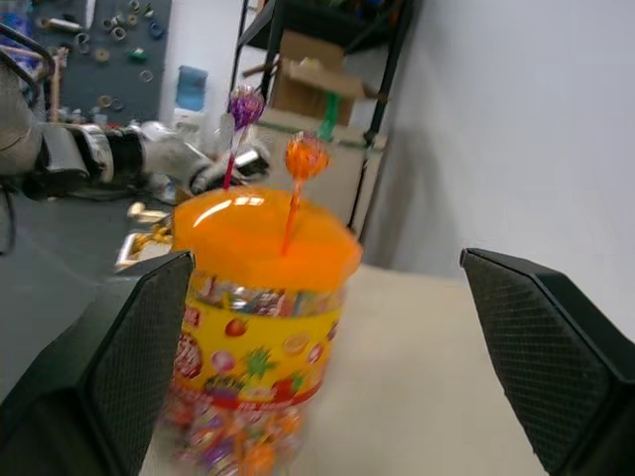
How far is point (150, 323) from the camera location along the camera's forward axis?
73 millimetres

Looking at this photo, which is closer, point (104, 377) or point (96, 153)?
point (104, 377)

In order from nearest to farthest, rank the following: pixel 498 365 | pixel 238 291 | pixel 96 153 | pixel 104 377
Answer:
pixel 104 377, pixel 498 365, pixel 238 291, pixel 96 153

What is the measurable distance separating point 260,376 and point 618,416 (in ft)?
0.733

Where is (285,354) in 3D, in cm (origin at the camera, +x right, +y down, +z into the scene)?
(-1.8, 7.7, 25.7)

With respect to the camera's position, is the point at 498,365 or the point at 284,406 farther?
the point at 284,406

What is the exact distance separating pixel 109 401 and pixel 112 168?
1.334 feet

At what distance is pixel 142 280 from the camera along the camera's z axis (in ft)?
0.243

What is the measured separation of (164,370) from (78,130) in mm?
403

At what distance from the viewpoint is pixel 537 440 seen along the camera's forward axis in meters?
0.072

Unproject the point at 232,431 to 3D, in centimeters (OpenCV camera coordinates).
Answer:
(-5.6, 13.7, 27.5)

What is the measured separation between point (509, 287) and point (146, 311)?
0.072 m

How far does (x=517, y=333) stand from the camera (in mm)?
78

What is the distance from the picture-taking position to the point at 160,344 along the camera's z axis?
0.078 m

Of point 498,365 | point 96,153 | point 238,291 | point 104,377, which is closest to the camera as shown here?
point 104,377

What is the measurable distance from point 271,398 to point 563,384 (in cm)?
22.8

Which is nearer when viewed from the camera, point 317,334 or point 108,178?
point 317,334

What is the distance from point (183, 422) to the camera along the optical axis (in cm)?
27.7

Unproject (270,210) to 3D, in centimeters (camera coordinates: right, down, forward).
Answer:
(-2.8, -1.8, 26.4)

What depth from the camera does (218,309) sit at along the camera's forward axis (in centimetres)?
24.1

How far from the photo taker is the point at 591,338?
6.2 cm

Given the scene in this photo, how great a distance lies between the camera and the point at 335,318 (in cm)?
27.9

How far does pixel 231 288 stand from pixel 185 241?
0.042m
